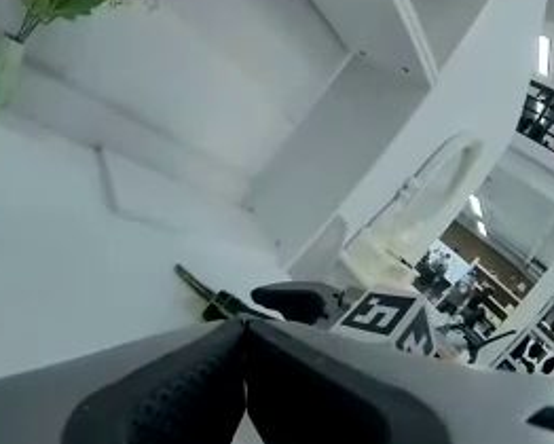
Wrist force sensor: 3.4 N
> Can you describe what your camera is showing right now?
Past my dark gripper fingers, I see a tilted view of a white surface with a black-handled tool, a black-and-white marked cube, a white ring-shaped object, a green plant at the upper left, and a busy room in the background.
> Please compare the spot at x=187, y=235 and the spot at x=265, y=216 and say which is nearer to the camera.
spot at x=187, y=235
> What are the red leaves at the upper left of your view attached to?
The leaves are green, not red; they're in a pale green container.
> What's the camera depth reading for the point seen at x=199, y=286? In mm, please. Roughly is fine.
436
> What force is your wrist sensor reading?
3.4 N
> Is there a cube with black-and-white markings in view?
Yes, there is.
